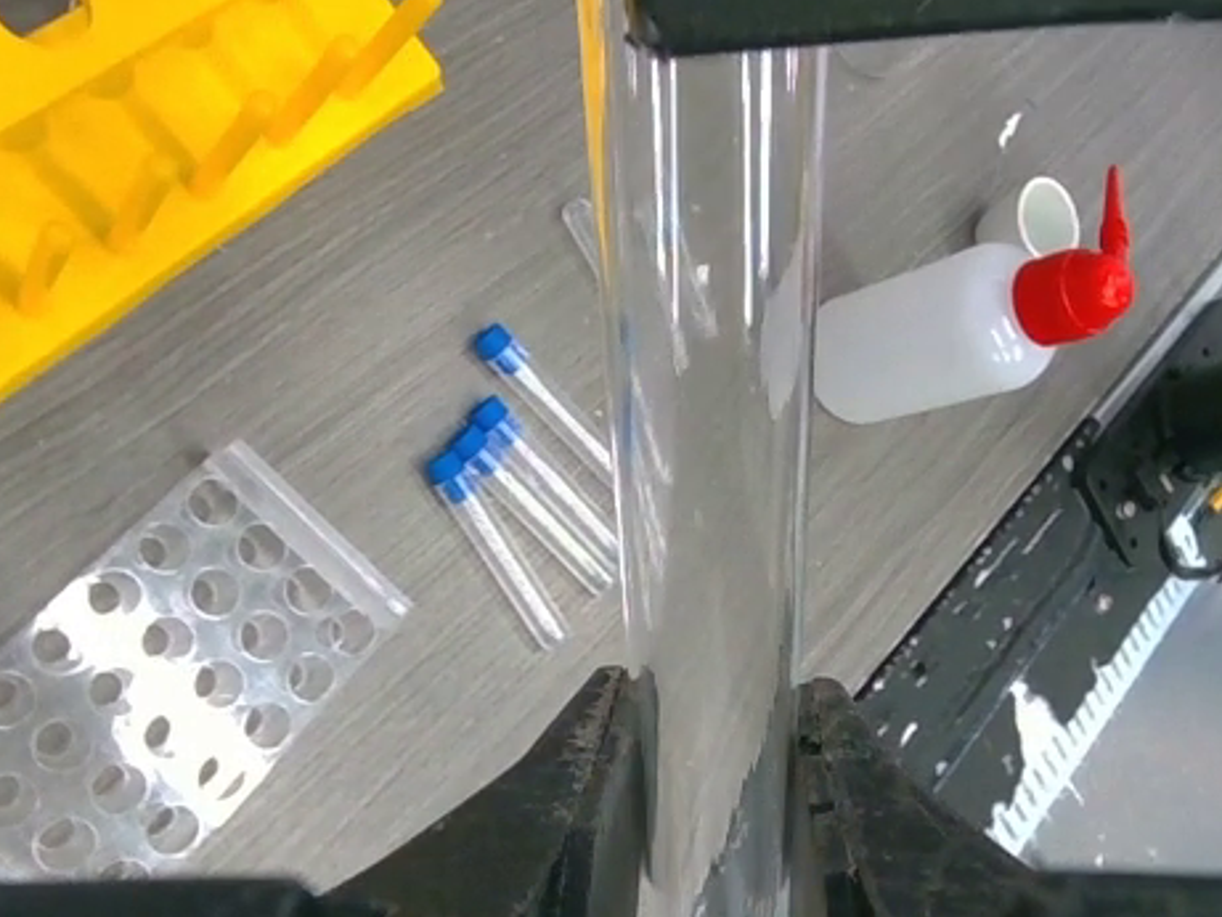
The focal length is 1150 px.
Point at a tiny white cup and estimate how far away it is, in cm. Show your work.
Location: (1027, 221)
Endpoints: (975, 232), (1075, 207)
Size in pixels = √((1075 - 975)² + (232 - 207)²) = 103 px
Physical size ≈ 5.1 cm
Depth = focal length × physical size / size in pixels = 1150 × 5.1 / 103 = 56.9 cm
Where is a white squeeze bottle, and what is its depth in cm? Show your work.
Location: (934, 340)
Endpoints: (953, 254), (1017, 388)
Size in pixels = √((1017 - 953)² + (388 - 254)²) = 148 px
Physical size ≈ 5.8 cm
Depth = focal length × physical size / size in pixels = 1150 × 5.8 / 148 = 45.1 cm
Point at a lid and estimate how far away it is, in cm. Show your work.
Location: (1074, 282)
Endpoints: (1029, 337), (1127, 230)
Size in pixels = √((1127 - 1029)² + (337 - 230)²) = 145 px
Physical size ≈ 5.4 cm
Depth = focal length × physical size / size in pixels = 1150 × 5.4 / 145 = 42.8 cm
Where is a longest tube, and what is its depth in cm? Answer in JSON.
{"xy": [706, 120], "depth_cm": 7.9}
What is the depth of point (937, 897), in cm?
7.8
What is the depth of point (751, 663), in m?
0.109
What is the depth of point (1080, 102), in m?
0.659
